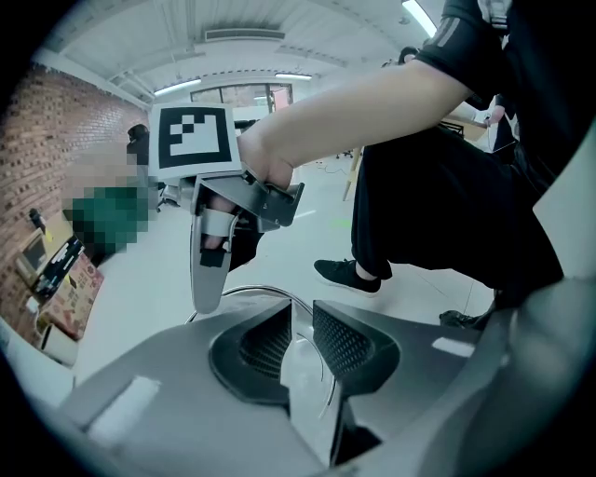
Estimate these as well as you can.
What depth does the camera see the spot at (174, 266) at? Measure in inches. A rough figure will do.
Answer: 26 inches
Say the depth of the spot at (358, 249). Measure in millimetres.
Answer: 374 millimetres
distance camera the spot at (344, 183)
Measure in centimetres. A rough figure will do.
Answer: 152 centimetres
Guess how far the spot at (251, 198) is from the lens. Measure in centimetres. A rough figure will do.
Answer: 11 centimetres
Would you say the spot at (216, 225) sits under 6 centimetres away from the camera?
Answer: no
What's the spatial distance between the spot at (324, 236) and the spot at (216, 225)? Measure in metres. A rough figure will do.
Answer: 0.73 metres
